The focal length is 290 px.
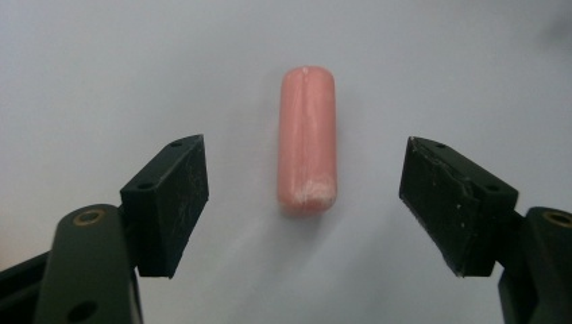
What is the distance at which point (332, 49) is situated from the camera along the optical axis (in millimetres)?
220

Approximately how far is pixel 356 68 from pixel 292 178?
0.391ft

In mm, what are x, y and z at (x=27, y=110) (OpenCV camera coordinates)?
(-184, -37, 207)

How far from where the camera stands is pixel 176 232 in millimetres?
83

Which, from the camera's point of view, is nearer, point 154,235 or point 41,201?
point 154,235

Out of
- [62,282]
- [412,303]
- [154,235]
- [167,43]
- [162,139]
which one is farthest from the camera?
[167,43]

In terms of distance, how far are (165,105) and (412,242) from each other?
7.48 inches

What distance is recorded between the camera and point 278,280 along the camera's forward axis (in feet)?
0.579

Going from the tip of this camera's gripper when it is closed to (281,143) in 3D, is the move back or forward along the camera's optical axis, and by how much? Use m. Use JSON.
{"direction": "forward", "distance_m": 0.042}

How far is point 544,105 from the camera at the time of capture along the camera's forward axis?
0.684ft

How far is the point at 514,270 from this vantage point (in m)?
0.068

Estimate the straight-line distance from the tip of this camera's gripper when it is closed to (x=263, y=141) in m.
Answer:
0.096

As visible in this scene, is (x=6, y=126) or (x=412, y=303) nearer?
(x=412, y=303)

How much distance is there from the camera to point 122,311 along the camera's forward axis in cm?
4.8

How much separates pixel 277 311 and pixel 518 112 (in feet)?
0.700

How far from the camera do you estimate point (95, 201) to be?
0.189 metres

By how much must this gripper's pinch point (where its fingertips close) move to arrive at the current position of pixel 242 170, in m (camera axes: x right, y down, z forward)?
(-0.034, 0.010, 0.087)

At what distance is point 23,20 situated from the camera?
229 mm

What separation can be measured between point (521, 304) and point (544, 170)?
181 millimetres

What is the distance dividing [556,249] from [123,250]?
0.088 meters

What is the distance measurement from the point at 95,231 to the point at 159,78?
174 mm

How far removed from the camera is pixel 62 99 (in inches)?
8.25

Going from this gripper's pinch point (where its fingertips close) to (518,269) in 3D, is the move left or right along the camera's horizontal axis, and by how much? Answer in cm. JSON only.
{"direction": "right", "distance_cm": 4.9}

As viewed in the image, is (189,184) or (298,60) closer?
(189,184)

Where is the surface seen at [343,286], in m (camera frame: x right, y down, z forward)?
(0.034, 0.075, 0.176)

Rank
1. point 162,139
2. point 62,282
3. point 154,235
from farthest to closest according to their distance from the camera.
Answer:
point 162,139, point 154,235, point 62,282

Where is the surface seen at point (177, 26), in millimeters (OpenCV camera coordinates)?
(-85, -106, 227)
